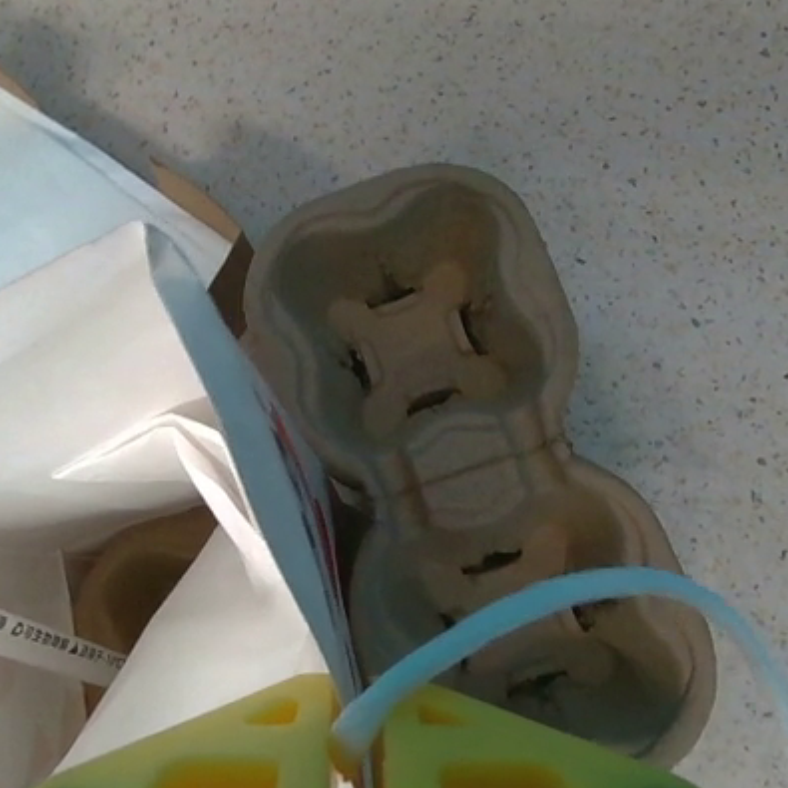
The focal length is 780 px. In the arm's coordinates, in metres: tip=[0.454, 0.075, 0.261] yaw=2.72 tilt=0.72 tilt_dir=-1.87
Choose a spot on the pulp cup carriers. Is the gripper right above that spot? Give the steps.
Pulp cup carriers: pixel (441, 376)
Where the gripper would land: (408, 658)
Error right in the picture ≈ 0.015 m
Error up in the picture ≈ 0.102 m
Picture right, in the arm's axes = (cos(yaw), sin(yaw)) = (cos(2.72), sin(2.72)) = (-0.912, 0.409)
Picture up, in the arm's axes = (-sin(yaw), cos(yaw)) = (-0.409, -0.912)
Move = error right × picture right + error up × picture up = 0.015 × (-0.912, 0.409) + 0.102 × (-0.409, -0.912) = (-0.055, -0.087) m
Goal = tip + move = (0.454, 0.075) + (-0.055, -0.087) = (0.399, -0.012) m
Length of the move = √((-0.055)² + (-0.087)²) = 0.103 m
Lined up (within 0.02 m)? 0.103 ≥ 0.02, so no
